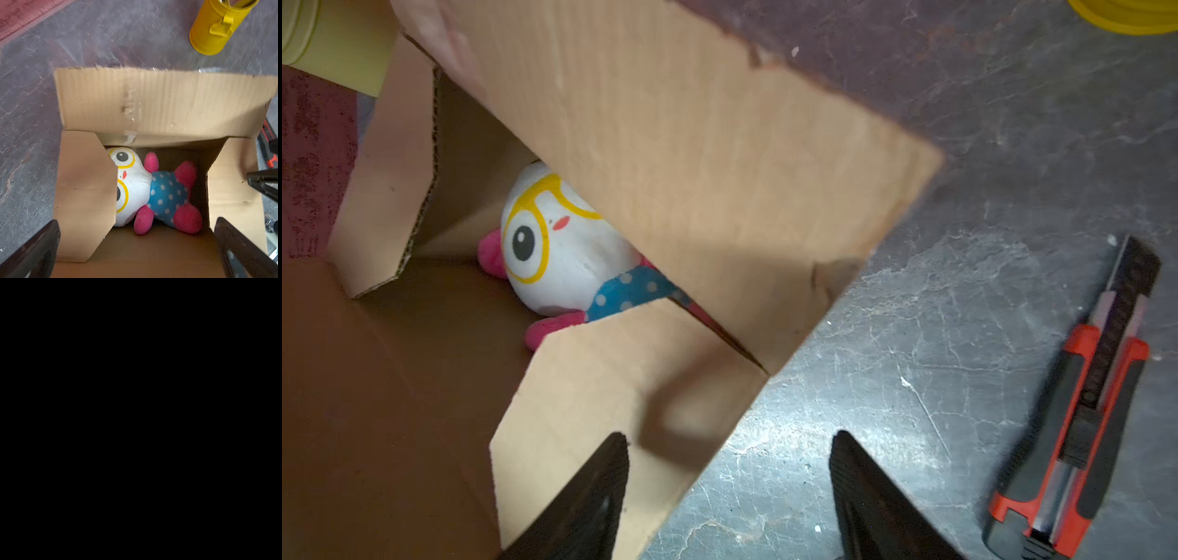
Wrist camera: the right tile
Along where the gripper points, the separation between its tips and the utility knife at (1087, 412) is 6.1 cm.
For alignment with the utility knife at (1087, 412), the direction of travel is right.
